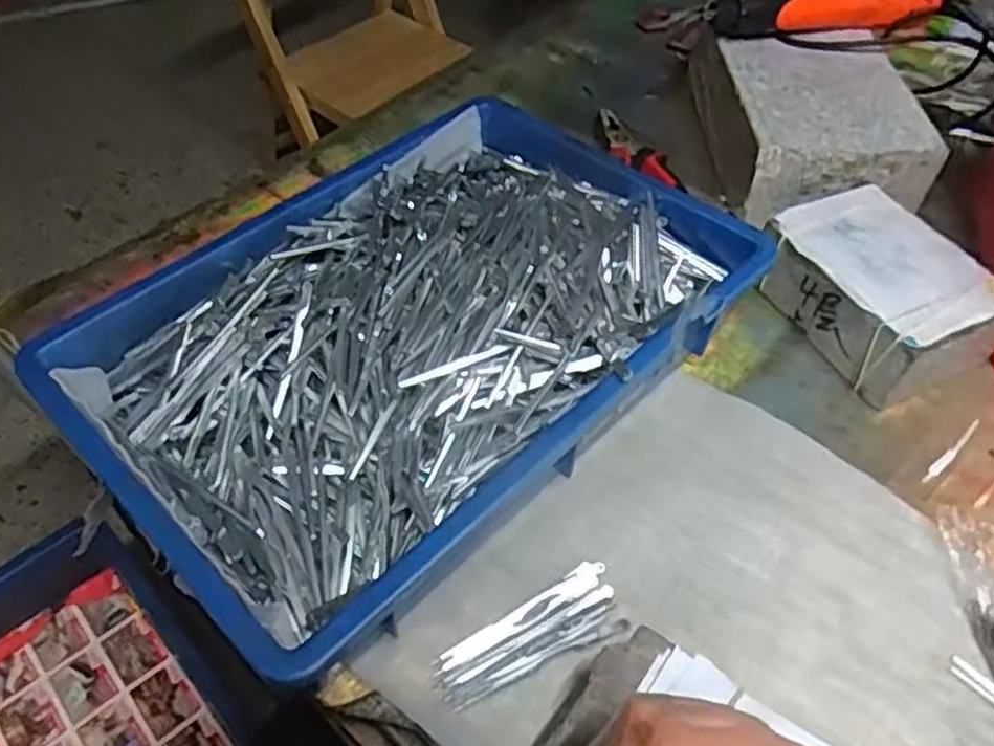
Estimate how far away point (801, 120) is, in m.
0.662
